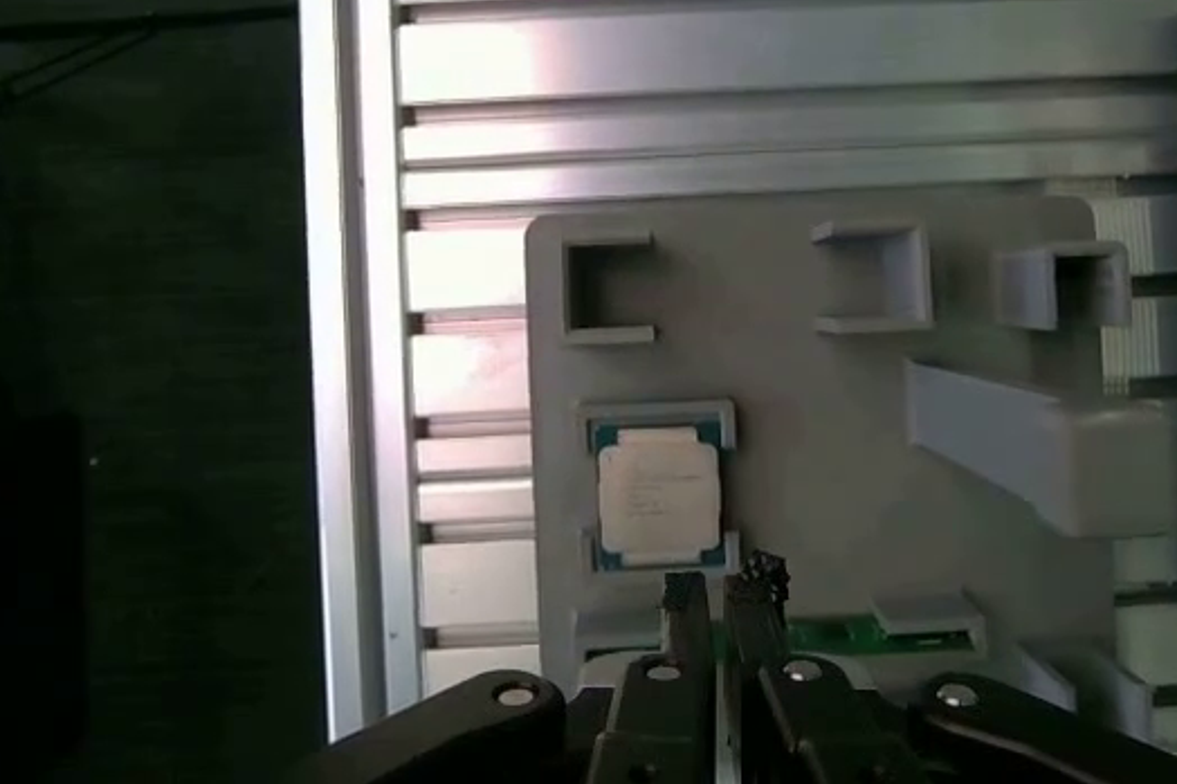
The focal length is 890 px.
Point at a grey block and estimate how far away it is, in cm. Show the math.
Pixel: (1092, 461)
Opposite edges: (1031, 506), (1049, 393)
Size in pixels = sqrt((1049 - 1031)**2 + (506 - 393)**2) = 114 px
True size ~ 2.7 cm
Depth = focal length * true size / size in pixels = 890 * 2.7 / 114 = 21.1 cm
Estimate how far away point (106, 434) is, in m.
1.167
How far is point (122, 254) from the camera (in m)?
1.178
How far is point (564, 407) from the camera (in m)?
0.334
